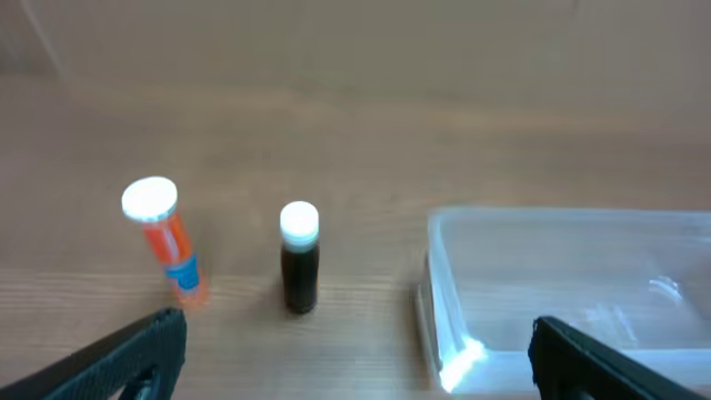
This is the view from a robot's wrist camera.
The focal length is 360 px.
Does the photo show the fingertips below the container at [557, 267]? yes
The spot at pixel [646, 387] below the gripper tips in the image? yes
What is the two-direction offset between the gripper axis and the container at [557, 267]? right: 21.5 cm, then down: 16.2 cm
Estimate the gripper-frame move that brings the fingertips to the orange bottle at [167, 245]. left: 13.9 cm, then down: 7.2 cm, then forward: 15.0 cm
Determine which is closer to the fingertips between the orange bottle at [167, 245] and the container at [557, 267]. orange bottle
